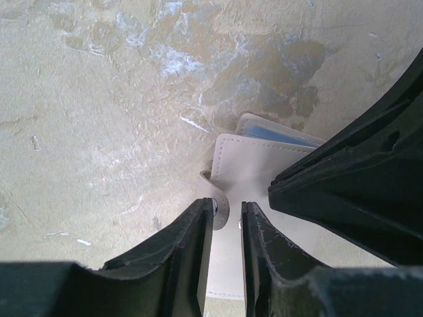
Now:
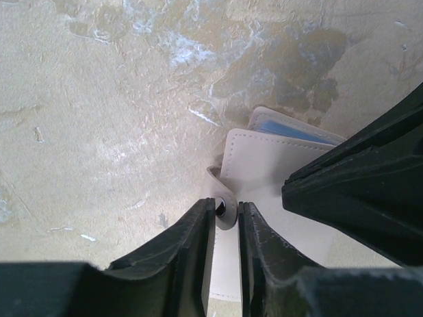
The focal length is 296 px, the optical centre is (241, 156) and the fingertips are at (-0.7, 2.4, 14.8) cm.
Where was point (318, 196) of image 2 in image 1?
[301, 195]
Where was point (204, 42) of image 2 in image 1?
[193, 53]
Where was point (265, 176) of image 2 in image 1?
[253, 178]
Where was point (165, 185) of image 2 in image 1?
[158, 189]
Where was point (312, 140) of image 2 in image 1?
[296, 143]
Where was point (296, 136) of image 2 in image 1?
[280, 140]
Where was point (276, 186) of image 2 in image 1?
[262, 187]
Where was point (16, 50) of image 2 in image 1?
[15, 63]
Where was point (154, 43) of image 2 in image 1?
[146, 55]
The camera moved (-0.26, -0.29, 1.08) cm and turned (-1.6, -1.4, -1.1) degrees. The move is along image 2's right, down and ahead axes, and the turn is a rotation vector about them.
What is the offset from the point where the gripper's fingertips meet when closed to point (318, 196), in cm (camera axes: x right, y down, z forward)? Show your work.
In image 1: (301, 195)
Lens distortion: small, but there's too little parallax to triangulate reliably
Estimated depth ≈ 13.7 cm
Right of the camera = (x - centre x) · depth / focal length = (318 - 241) · 13.7 / 296 = 3.6 cm
Down from the camera = (y - centre y) · depth / focal length = (196 - 156) · 13.7 / 296 = 1.9 cm
Offset = (right, down, depth) - fingertips = (3.6, 1.9, 13.7) - (-0.7, 2.4, 14.8) = (4.3, -0.5, -1.1) cm
Is that point where the fingertips would close? maybe
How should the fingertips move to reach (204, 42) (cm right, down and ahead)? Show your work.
In image 1: (193, 53)
Lens distortion: small
Corrected for the turn = (193, 53) rotated by (1.6, 1.4, 1.1) degrees = (202, 43)
Shift in x = 202 - 204 = -2 px, too small to triangulate
Estimated depth ≈ 16.7 cm
Right of the camera = (x - centre x) · depth / focal length = (204 - 241) · 16.7 / 296 = -2.1 cm
Down from the camera = (y - centre y) · depth / focal length = (42 - 156) · 16.7 / 296 = -6.4 cm
Offset = (right, down, depth) - fingertips = (-2.1, -6.4, 16.7) - (-0.7, 2.4, 14.8) = (-1.4, -8.8, 1.9) cm
Is that point where the fingertips would close? no
